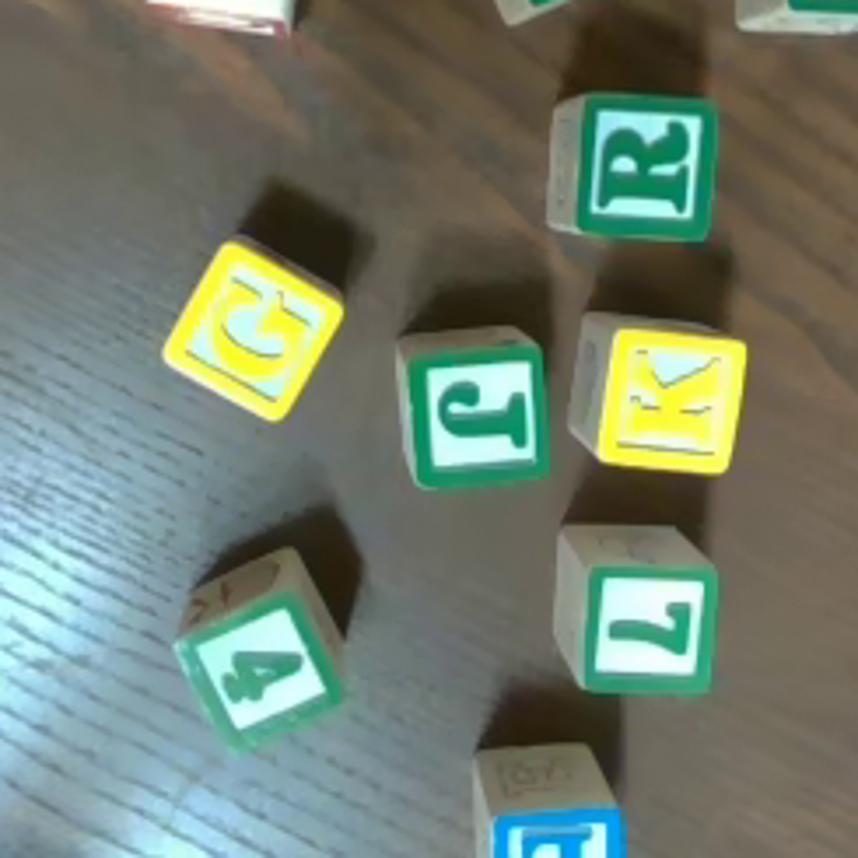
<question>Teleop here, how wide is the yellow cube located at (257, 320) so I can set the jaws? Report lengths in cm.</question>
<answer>3.0</answer>
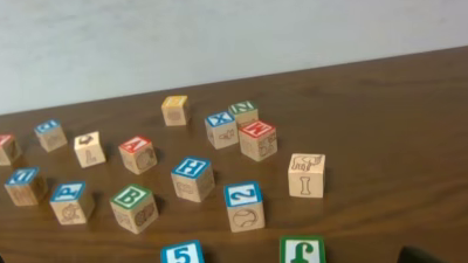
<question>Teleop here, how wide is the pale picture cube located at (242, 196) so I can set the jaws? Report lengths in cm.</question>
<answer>2.9</answer>
